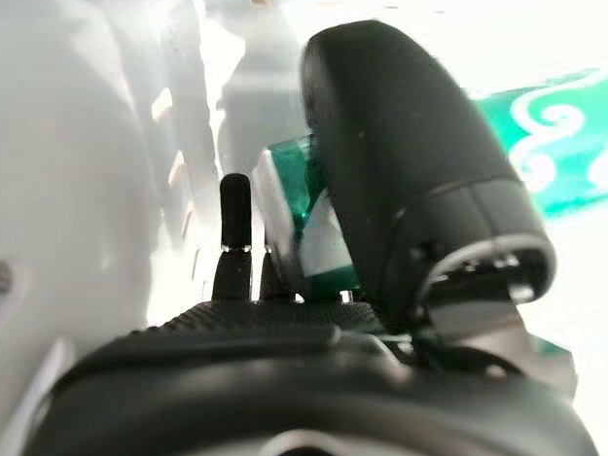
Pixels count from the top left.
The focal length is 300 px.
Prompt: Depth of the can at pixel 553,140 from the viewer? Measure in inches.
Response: 3.5 in

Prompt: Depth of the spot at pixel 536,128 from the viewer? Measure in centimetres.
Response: 8.9 cm

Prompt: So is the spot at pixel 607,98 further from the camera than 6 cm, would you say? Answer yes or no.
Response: yes

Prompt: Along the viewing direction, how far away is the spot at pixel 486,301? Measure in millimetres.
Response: 53 mm

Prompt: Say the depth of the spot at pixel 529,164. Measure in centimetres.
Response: 8.8 cm

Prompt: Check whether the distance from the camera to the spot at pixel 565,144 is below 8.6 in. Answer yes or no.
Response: yes

